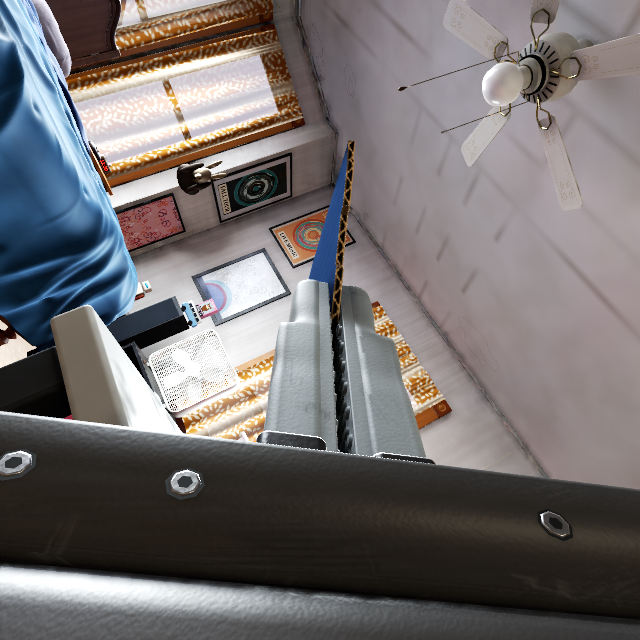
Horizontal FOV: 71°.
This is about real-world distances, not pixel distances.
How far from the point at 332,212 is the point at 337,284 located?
0.166 ft

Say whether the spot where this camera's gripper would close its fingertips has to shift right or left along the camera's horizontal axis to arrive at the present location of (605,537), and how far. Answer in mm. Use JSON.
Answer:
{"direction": "right", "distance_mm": 36}

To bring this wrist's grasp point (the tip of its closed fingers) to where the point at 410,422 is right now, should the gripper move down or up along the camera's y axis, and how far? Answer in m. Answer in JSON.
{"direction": "down", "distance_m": 0.025}

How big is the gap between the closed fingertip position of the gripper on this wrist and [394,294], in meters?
3.900

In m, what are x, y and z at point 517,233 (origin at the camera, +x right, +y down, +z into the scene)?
(1.136, -0.497, 2.587)

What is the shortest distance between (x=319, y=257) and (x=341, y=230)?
62mm

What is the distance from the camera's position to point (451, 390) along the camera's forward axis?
141.48 inches

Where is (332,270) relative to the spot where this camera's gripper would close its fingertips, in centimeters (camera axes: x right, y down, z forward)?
(0.1, -1.2, -0.8)

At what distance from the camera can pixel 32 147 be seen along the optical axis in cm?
126.4

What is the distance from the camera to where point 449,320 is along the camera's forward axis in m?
3.643

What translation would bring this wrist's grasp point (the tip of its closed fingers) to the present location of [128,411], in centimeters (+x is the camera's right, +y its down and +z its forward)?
(-10.1, 5.1, 7.9)

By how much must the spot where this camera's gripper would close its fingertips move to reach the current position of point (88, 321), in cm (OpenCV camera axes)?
(-13.3, 0.5, 10.0)

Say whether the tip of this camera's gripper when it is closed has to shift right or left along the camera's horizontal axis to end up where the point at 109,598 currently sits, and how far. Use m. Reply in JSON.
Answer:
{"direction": "left", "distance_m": 0.023}

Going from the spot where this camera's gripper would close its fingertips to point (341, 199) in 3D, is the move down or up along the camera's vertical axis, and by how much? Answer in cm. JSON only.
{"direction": "up", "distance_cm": 3.6}

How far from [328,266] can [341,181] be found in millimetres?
30

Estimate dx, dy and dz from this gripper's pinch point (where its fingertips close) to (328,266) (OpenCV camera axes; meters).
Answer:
(0.000, -0.015, 0.007)

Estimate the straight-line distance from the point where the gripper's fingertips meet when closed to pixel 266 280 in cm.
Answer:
387.2

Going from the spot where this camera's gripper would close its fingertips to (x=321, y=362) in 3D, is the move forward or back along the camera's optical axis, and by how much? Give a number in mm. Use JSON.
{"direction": "back", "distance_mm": 45}

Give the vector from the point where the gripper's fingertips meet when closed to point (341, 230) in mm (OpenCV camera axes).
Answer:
(4, -25, -9)

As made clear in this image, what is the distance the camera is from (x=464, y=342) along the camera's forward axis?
3576 mm
